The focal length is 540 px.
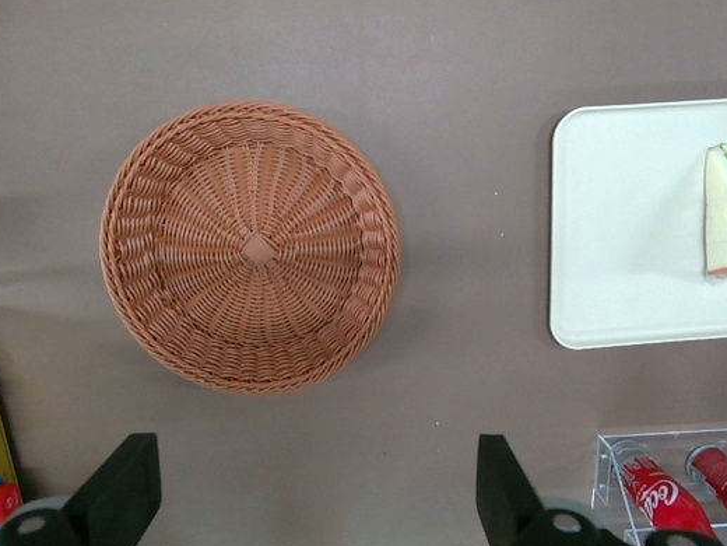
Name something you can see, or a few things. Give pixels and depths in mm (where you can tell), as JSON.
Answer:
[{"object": "rack", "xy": [695, 487]}, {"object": "tray", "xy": [625, 235], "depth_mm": 596}, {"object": "basket", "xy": [250, 245], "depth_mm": 574}]

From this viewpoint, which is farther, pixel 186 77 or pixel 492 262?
pixel 492 262

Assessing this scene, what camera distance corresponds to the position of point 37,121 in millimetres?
547

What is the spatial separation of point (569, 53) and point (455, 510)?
1.772 ft

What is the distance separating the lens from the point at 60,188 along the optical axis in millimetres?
563

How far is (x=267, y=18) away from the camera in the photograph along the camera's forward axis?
532 millimetres

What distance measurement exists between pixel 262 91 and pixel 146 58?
0.389 feet

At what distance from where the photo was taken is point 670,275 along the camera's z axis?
0.608 m

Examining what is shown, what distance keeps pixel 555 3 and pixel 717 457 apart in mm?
549

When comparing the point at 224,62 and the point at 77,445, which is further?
the point at 77,445

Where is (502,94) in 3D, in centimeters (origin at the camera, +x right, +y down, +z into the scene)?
(14.3, -18.4, 55.7)

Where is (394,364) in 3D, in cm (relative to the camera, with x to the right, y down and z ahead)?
(3.6, 10.5, 62.3)

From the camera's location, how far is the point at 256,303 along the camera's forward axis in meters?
0.588

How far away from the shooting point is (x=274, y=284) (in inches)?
23.01

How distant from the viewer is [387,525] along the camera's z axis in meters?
0.673

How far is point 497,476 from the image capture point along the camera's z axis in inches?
4.87

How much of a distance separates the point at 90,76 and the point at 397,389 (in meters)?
0.466

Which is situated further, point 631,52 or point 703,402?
point 703,402
